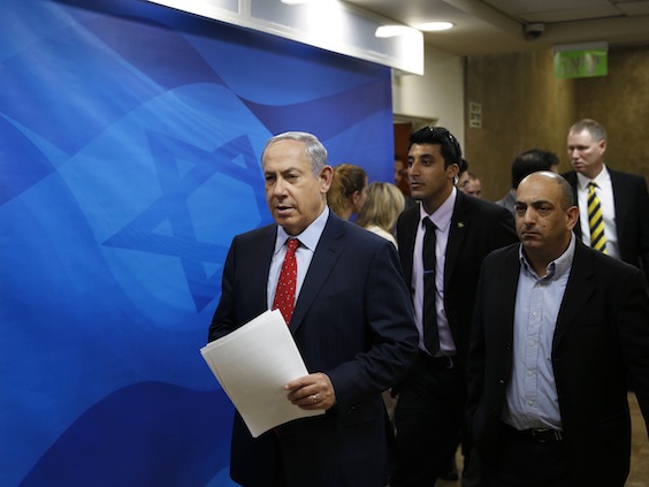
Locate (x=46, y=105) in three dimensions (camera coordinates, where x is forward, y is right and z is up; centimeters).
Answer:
(355, -112, 56)

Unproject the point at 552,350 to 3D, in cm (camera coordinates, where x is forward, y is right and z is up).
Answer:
(295, 77, -36)

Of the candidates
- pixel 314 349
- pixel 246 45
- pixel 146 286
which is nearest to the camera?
pixel 314 349

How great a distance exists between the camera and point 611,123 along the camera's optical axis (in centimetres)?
937

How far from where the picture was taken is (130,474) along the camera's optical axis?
4.00 m

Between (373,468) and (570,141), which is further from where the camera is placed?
(570,141)

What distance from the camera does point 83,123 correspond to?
372 cm

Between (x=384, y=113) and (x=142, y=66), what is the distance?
106 inches

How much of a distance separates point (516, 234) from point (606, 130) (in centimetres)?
591

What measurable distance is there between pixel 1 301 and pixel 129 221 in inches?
30.2

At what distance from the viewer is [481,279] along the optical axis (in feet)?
10.8

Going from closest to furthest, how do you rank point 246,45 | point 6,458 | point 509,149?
point 6,458
point 246,45
point 509,149

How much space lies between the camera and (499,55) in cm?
852

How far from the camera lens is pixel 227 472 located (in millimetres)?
4707

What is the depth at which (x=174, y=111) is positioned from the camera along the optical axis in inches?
167

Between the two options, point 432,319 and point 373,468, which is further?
point 432,319

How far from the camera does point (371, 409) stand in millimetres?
2787

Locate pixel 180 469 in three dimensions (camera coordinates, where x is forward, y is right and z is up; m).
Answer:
(4.34, -0.72, -1.12)

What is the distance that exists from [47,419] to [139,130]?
1.34 metres

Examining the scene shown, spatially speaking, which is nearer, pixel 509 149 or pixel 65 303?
pixel 65 303

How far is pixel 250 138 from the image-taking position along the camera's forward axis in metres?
4.81

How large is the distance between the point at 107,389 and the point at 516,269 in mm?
1871

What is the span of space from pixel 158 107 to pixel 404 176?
13.8 ft
